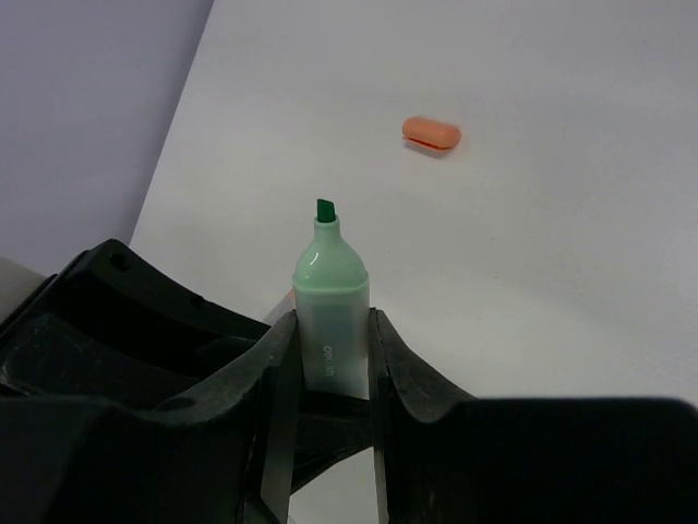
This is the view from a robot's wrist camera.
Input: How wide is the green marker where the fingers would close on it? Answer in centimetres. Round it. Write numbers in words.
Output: Two centimetres
